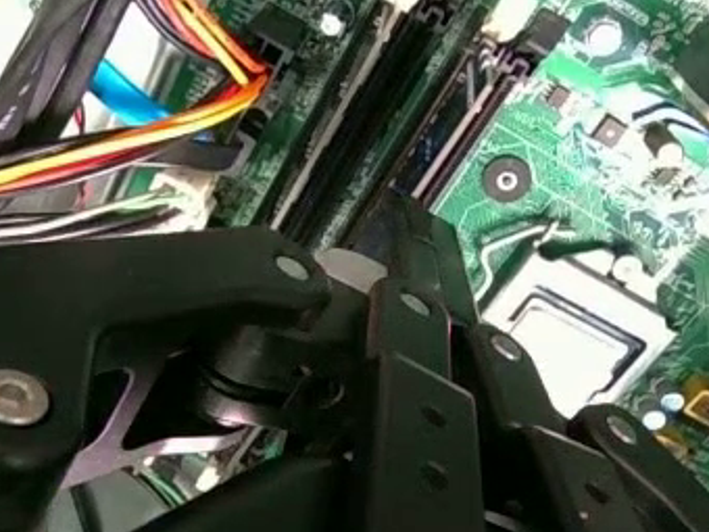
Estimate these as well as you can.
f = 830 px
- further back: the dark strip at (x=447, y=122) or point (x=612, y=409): the dark strip at (x=447, y=122)
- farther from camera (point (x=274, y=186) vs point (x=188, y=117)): point (x=274, y=186)
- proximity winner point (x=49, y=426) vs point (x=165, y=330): point (x=49, y=426)
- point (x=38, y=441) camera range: 0.068 meters
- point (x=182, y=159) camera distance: 0.164 meters
